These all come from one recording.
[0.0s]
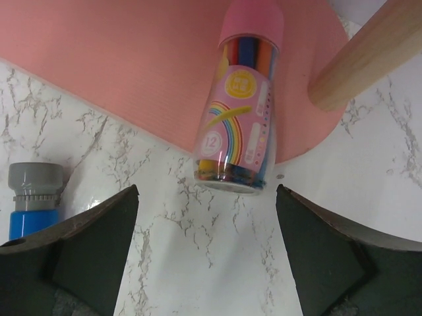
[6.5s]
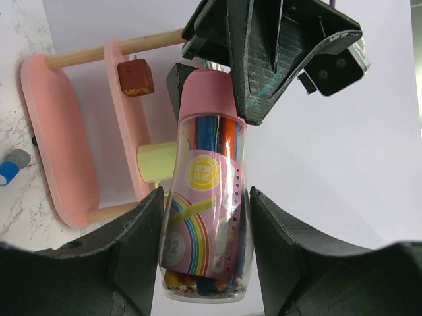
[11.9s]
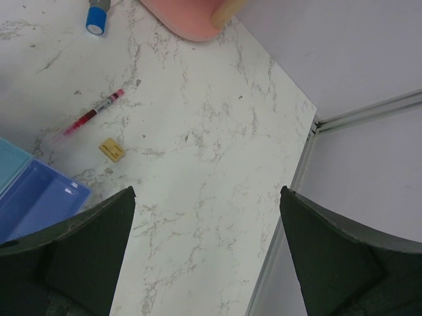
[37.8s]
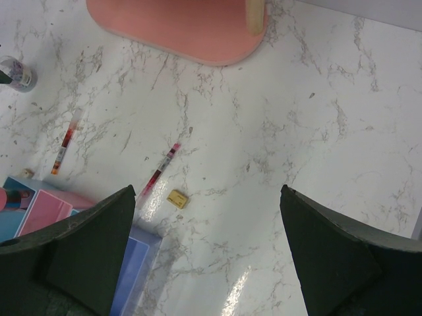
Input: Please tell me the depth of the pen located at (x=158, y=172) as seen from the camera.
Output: about 48 cm
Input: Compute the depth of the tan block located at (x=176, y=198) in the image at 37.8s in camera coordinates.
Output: about 46 cm
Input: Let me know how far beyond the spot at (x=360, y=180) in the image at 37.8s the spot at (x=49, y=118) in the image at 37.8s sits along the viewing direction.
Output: about 12 cm
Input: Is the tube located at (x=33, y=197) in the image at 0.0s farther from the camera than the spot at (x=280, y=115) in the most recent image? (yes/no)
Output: no
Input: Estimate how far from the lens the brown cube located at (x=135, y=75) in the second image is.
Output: about 50 cm
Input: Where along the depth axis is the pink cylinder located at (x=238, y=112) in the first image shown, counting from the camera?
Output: about 14 cm
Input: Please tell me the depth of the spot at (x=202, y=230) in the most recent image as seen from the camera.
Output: about 45 cm
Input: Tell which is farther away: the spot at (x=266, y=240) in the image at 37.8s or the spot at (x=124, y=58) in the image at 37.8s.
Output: the spot at (x=124, y=58) in the image at 37.8s
